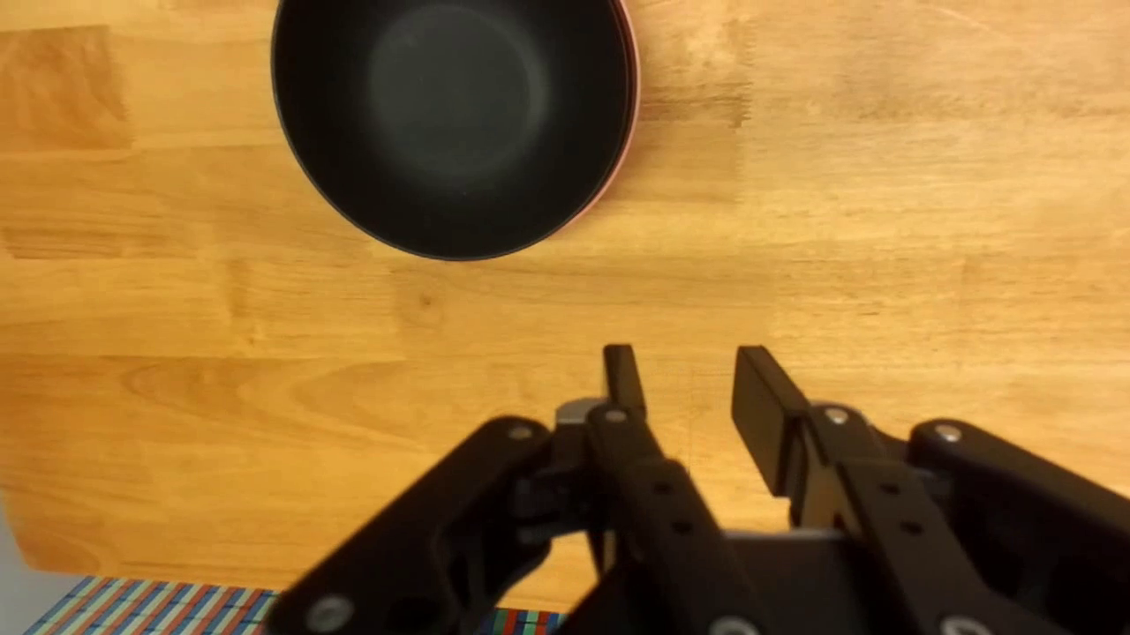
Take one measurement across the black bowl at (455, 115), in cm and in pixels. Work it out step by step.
True size ≈ 19.2 cm
Edge pixels: (283, 130), (631, 130)
Apparent size = 631 - 283 = 348 px
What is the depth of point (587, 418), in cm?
12.7
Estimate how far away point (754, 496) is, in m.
0.47
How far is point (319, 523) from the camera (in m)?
0.54
